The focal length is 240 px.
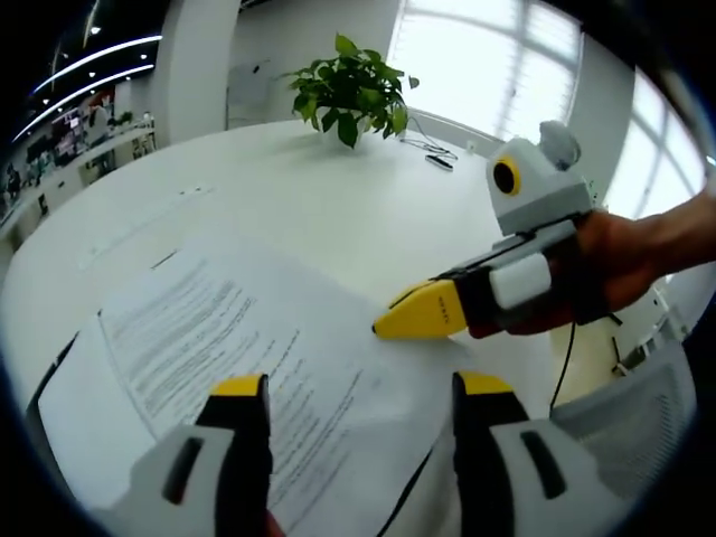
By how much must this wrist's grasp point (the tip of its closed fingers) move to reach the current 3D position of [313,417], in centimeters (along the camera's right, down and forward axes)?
(-3.3, 3.7, 1.2)

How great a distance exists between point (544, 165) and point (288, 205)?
326 millimetres

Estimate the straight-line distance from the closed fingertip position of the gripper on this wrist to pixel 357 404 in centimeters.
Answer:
4.0

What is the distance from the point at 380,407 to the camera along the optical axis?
5.45 inches

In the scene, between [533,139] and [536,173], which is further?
[533,139]

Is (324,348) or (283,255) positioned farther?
(283,255)

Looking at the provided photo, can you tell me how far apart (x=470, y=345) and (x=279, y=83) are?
10.192ft

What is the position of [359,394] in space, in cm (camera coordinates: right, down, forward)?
(-0.1, 8.6, 14.4)

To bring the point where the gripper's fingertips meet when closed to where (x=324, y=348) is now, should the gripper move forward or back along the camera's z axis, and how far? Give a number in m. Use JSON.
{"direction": "forward", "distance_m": 0.053}

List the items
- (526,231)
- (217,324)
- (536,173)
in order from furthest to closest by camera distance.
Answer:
(217,324) → (526,231) → (536,173)

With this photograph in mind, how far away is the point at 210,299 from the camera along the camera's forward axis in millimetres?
179

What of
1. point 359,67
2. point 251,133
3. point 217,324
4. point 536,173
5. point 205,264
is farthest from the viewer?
point 251,133

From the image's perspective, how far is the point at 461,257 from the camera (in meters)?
0.314

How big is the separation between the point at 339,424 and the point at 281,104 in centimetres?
306.6

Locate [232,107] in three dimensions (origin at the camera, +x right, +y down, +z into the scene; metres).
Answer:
(-1.799, -2.247, 2.368)

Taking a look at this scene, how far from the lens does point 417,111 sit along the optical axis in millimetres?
1806

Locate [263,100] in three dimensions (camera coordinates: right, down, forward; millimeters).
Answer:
(-1209, -2095, 2201)

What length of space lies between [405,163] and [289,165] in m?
0.349

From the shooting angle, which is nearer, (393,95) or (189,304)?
(189,304)

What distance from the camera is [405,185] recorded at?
0.492 m

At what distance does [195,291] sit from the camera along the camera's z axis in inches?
7.13

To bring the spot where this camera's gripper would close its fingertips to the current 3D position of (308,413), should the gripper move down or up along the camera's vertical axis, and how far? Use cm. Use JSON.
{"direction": "down", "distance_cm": 3.5}

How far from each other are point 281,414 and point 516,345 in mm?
238

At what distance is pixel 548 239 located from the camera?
99 mm

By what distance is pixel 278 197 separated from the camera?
1.159 feet

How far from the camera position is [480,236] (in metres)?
0.380

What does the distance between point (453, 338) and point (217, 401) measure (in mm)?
201
